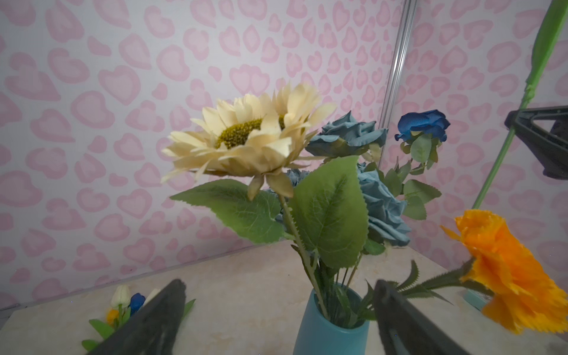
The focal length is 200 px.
In this picture, the long green leaf @ column 328, row 205 is left of the gripper or right? Answer: right
How should the jaws travel relative to themselves to get to the blue vase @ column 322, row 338 (mm)? Answer: right: 54 mm, then down: 166 mm, then forward: 63 mm
Exercise: find the lateral displacement from the fingertips to the sunflower stem @ column 288, row 218. Answer in mm. Answer: right: 11 mm
Please report the distance between the lens and the blue tulip @ column 430, row 122. Answer in mm. Answer: 301 mm
Which side would I find the blue tulip @ column 430, row 122 on relative to my fingers, left or right? Answer: right
If the end effector travels 90 mm straight along where it's pointed, does it stop short of the long green leaf @ column 328, row 205? (Y/N) Answer: N
